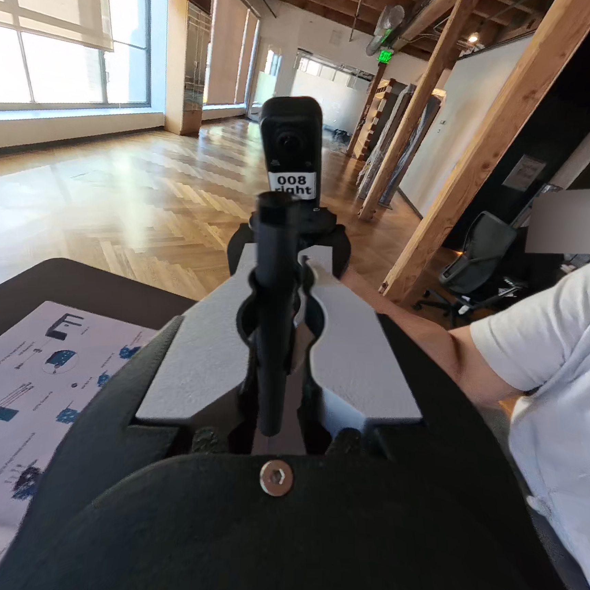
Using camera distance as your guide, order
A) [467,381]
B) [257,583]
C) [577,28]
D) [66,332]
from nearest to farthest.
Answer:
[257,583] < [66,332] < [467,381] < [577,28]

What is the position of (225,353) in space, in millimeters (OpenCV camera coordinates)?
(-21, 17, 80)

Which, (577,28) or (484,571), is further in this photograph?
(577,28)

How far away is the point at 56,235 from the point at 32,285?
223.4cm

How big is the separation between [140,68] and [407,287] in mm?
5658

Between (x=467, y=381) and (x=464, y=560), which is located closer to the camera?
(x=464, y=560)

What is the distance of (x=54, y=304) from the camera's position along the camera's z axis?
1.154 feet

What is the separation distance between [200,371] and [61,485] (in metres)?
0.033

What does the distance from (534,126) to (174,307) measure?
509.0 centimetres

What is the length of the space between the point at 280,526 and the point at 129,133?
593.0 centimetres

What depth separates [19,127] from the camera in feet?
8.939

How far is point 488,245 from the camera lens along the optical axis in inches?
88.71

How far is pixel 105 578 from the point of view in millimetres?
40

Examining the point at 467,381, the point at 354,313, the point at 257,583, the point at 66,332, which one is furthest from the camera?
the point at 467,381

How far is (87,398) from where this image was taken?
281 mm

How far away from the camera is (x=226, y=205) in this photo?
10.999ft

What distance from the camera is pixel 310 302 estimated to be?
10.6cm

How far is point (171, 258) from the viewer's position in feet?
7.216

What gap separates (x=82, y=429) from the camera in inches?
2.41

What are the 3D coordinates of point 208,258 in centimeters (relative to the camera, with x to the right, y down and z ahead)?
(-76.2, -32.4, 235.9)

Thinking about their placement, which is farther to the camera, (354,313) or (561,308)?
(561,308)

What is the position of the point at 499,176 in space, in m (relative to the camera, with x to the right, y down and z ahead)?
(2.937, -1.717, 4.012)

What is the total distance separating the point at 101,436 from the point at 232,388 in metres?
0.030
